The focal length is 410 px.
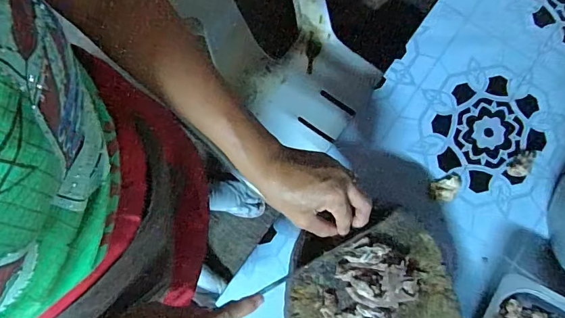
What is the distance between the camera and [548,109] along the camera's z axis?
566mm

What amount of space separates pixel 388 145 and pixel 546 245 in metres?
0.237

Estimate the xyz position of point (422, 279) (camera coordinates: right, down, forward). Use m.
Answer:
(0.157, 0.136, 0.463)

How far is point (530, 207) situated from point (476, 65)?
0.676 feet

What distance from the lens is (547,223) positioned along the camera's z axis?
535 millimetres

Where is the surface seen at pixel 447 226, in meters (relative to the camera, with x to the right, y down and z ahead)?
(0.216, 0.089, 0.539)

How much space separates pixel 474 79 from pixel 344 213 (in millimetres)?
311

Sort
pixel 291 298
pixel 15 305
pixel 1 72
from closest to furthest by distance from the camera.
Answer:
pixel 1 72 < pixel 15 305 < pixel 291 298

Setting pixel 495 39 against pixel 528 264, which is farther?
pixel 495 39

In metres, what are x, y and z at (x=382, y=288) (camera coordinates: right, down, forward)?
(0.106, 0.137, 0.437)

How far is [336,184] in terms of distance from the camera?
39.5 cm

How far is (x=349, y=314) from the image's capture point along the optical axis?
445mm

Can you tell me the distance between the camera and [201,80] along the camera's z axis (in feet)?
1.235

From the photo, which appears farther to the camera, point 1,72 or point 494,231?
point 494,231

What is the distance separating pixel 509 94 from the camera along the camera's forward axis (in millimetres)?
568

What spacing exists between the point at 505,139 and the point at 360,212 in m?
0.262

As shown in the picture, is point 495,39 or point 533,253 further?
point 495,39

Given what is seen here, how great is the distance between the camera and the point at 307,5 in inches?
32.70

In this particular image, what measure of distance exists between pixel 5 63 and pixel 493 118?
566mm

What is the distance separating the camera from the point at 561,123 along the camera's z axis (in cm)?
56.3

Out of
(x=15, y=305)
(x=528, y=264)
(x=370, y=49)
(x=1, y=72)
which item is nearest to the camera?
(x=1, y=72)

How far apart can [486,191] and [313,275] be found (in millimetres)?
263

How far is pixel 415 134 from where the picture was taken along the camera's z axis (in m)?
0.558
